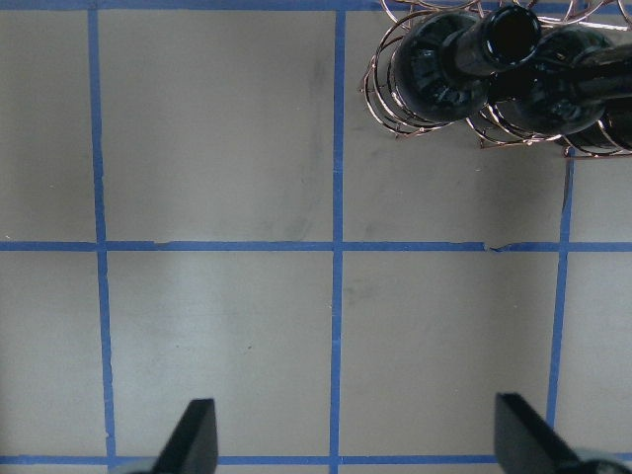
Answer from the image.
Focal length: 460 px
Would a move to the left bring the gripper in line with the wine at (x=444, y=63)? no
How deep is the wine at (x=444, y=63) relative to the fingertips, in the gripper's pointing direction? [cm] Approximately 12.6 centimetres.
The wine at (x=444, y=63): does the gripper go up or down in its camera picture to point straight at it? Shift up, then it points at the wine at (x=444, y=63).
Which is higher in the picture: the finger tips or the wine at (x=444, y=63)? The wine at (x=444, y=63) is higher in the picture.
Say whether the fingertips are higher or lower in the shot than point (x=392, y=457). In the shot, the fingertips appear higher than point (x=392, y=457).
